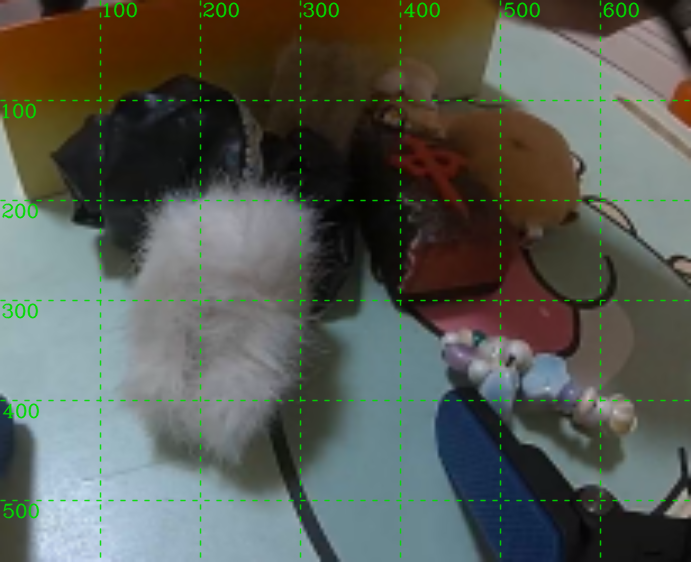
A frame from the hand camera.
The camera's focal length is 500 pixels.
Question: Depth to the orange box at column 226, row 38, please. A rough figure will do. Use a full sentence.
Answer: The image puts the orange box at column 226, row 38 at a depth of 15 centimeters.

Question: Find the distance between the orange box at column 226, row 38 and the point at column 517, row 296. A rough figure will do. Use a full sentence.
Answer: distance from the orange box at column 226, row 38 to the point at column 517, row 296 is roughly 13 centimeters

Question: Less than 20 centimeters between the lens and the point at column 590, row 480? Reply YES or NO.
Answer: YES

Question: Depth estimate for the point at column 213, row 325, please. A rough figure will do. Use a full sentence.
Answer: The point at column 213, row 325 is at a depth of 9 centimeters.

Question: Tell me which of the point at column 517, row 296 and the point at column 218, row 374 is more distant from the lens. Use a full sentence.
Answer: Of the point at column 517, row 296 and the point at column 218, row 374, the camera is farther from the point at column 517, row 296.

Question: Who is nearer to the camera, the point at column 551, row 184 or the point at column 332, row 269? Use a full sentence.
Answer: Looking at the point at column 551, row 184 and the point at column 332, row 269, the camera sits closer to the point at column 332, row 269.

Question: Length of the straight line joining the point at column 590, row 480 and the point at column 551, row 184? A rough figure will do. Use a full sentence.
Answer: The distance from the point at column 590, row 480 to the point at column 551, row 184 is 9 centimeters.

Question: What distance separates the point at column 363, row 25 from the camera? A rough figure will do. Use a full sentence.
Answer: From where the picture was taken, the point at column 363, row 25 is about 18 centimeters away.

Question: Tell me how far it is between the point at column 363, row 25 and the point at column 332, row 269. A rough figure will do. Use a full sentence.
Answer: The straight-line distance between the point at column 363, row 25 and the point at column 332, row 269 is 11 centimeters.

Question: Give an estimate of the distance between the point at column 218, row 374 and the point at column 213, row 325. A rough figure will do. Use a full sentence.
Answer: The segment joining the point at column 218, row 374 and the point at column 213, row 325 has a length of 1 centimeter.

